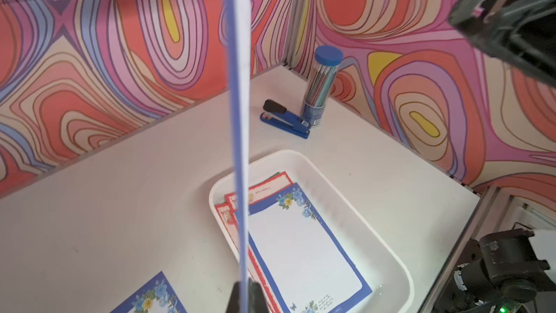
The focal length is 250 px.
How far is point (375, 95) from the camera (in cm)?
78.4
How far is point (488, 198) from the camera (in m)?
0.610
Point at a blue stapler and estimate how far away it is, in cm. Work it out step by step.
Pixel: (290, 122)
Edge pixels: (263, 109), (309, 129)
Apparent span = √((309 - 263)² + (129 - 109)²) = 50 px
Actual span ≈ 14.5 cm
Distance = focal length × actual span / apparent span = 250 × 14.5 / 50 = 72.5 cm
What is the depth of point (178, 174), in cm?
60.4
